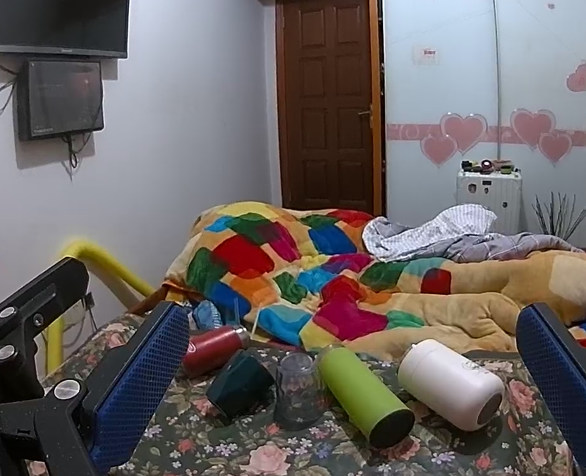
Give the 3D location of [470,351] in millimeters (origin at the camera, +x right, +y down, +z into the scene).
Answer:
(336, 230, 682)

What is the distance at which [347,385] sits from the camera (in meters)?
0.489

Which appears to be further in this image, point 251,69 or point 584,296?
point 251,69

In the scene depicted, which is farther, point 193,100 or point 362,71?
point 362,71

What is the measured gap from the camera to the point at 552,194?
1970 millimetres

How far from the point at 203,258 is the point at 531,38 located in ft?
7.008

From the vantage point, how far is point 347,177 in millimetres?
3085

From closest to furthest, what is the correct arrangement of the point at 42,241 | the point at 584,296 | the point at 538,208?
the point at 584,296, the point at 42,241, the point at 538,208

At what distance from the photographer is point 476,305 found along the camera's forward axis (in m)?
0.805

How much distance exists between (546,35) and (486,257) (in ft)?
5.703

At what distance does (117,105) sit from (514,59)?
217.3cm

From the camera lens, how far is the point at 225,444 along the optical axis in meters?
0.470

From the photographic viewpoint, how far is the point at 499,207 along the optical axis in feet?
6.015

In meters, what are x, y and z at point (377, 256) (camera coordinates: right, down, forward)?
(0.261, 0.059, 1.196)

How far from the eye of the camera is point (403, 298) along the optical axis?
93.4 cm

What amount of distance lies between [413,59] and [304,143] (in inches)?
49.63

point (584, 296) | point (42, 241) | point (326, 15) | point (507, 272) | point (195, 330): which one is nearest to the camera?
point (584, 296)

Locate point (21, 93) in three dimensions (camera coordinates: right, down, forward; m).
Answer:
(-1.006, -0.474, 1.089)

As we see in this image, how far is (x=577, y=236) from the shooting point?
1933 millimetres

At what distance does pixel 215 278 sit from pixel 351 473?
70.1cm

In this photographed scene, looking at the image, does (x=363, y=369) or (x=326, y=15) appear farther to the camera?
(x=326, y=15)

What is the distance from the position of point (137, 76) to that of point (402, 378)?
1.809m

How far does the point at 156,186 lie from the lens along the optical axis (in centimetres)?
196.4
